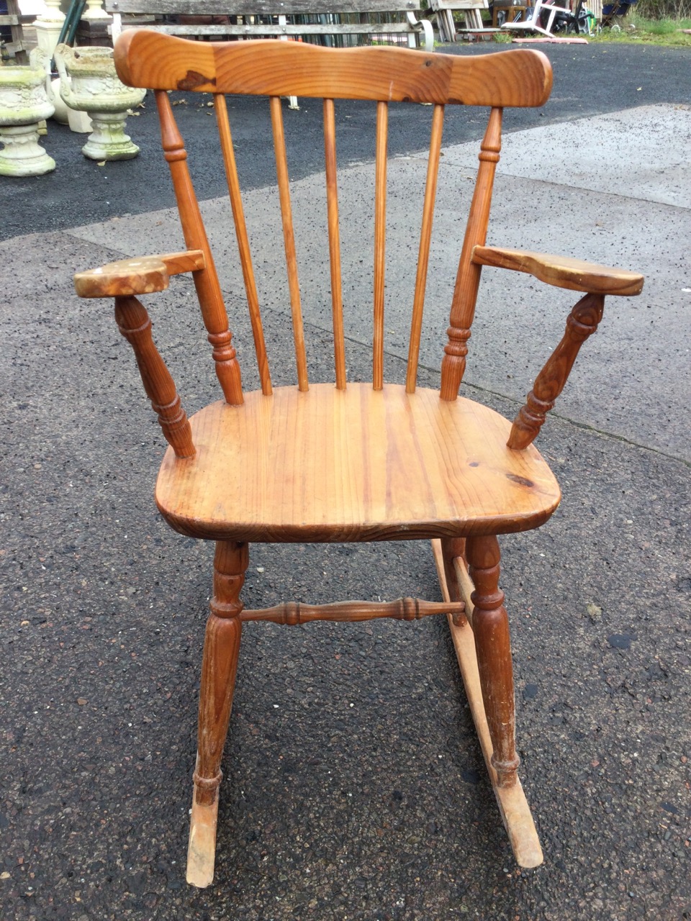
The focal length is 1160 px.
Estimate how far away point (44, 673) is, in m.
1.58
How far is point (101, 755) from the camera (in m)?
1.47
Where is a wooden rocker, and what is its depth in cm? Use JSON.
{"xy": [345, 424], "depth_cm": 142.9}
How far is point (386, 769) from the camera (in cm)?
146.7
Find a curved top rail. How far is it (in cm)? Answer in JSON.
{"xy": [332, 69], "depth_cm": 142.5}
